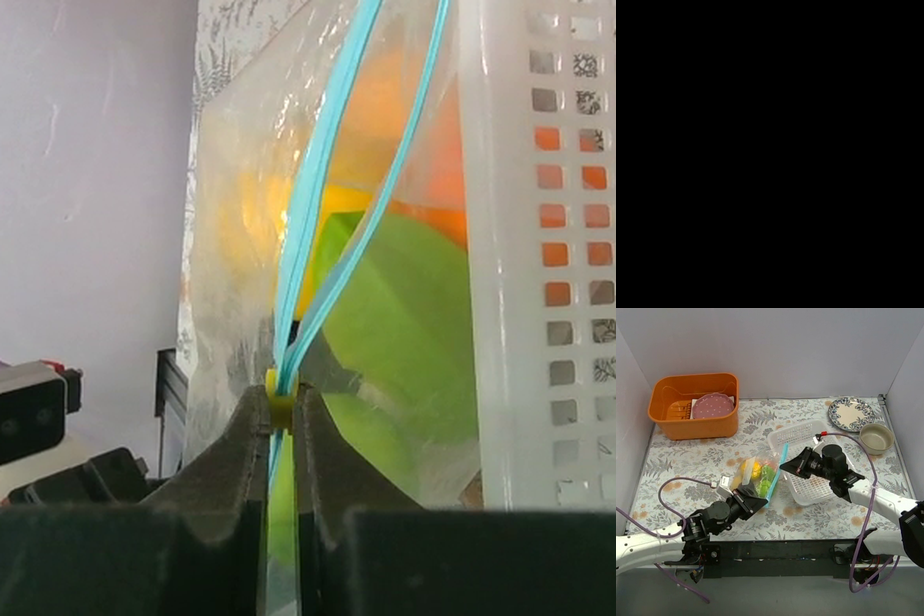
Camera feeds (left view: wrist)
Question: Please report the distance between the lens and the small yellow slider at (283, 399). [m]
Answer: Seen from the camera, the small yellow slider at (283, 399) lies at a depth of 0.132 meters.

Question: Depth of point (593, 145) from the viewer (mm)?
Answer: Point (593, 145) sits 170 millimeters from the camera.

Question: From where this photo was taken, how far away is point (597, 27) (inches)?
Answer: The depth of point (597, 27) is 6.8 inches.

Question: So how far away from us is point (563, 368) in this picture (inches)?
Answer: The range from the camera to point (563, 368) is 6.4 inches.

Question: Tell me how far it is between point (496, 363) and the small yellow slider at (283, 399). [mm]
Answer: Measured point to point, point (496, 363) and the small yellow slider at (283, 399) are 63 millimeters apart.

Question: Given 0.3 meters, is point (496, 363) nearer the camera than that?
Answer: Yes

